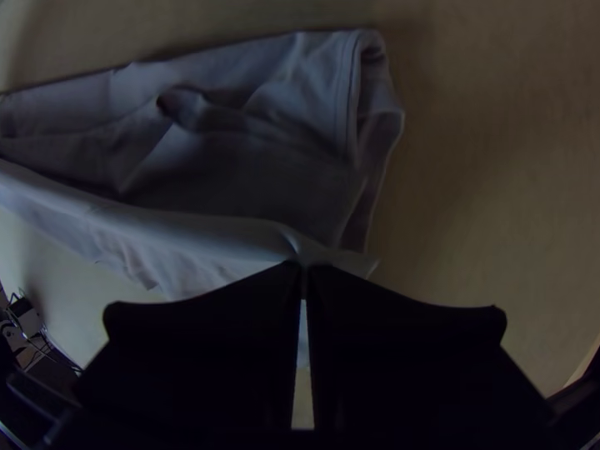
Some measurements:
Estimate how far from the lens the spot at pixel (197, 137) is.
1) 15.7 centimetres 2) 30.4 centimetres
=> 1
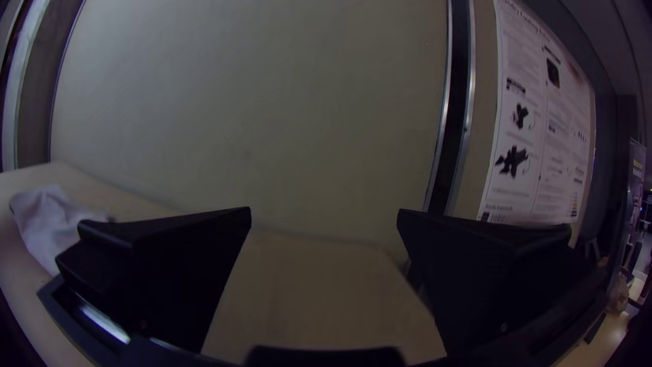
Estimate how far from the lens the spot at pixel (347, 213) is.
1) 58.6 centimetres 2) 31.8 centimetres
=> 1
